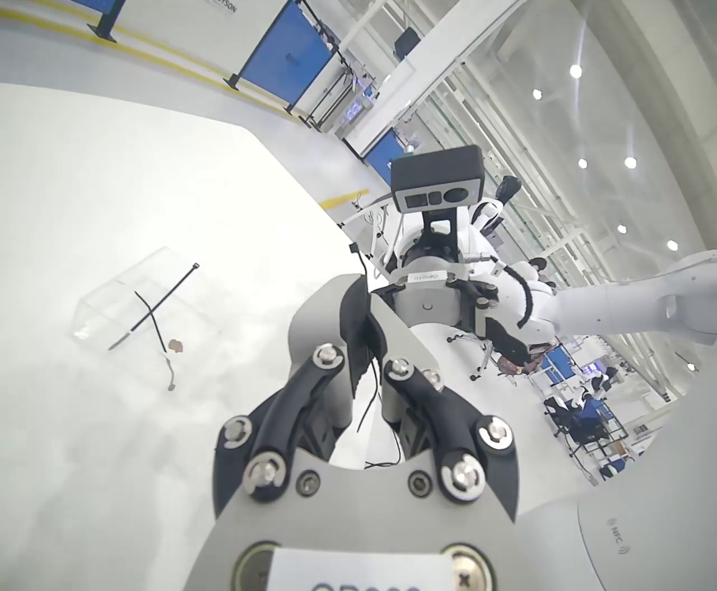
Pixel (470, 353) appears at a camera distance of 3.19 metres.
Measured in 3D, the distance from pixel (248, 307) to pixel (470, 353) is 3.27 metres.
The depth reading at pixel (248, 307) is 0.32 metres.
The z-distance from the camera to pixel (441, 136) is 4.93 metres.
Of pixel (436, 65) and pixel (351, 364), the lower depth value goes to pixel (351, 364).
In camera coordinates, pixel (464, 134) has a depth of 4.81 metres.
